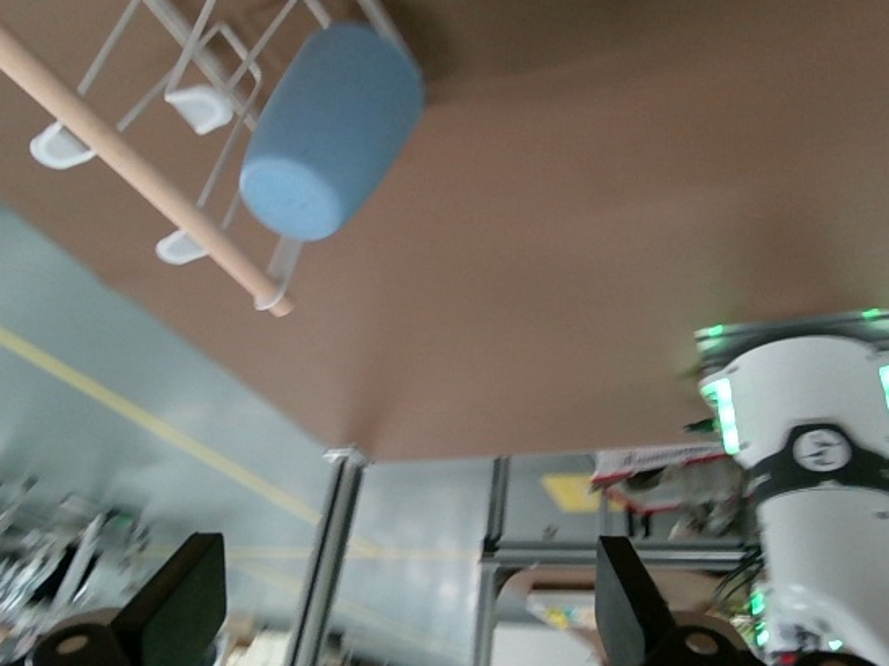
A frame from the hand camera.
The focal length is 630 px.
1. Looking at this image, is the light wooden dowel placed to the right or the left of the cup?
left
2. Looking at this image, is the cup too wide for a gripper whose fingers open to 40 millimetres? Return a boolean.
true
